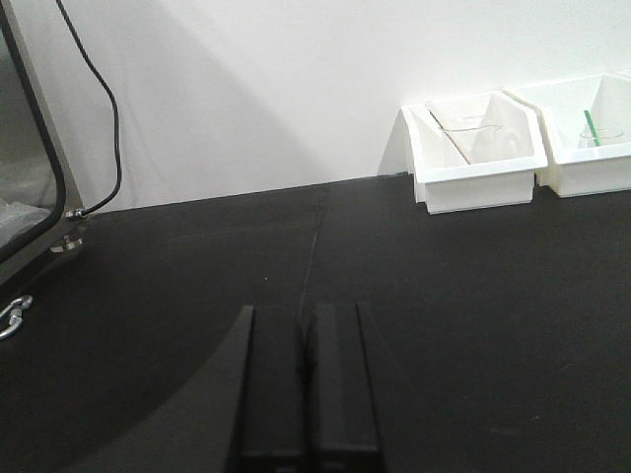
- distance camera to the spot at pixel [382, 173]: 853 mm
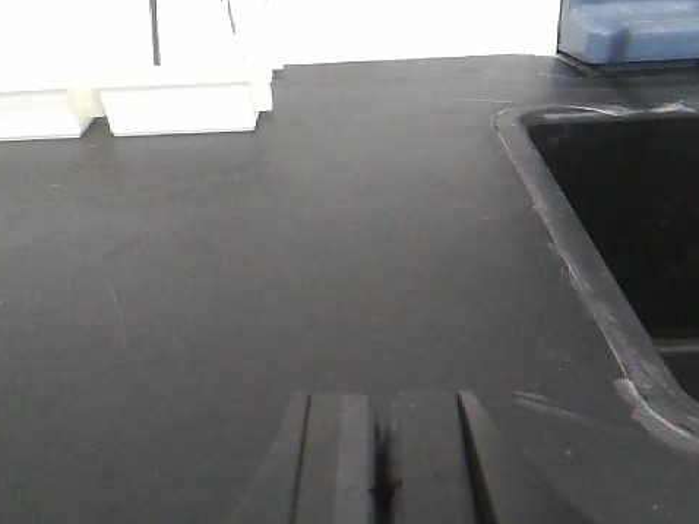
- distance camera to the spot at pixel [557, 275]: 447 mm
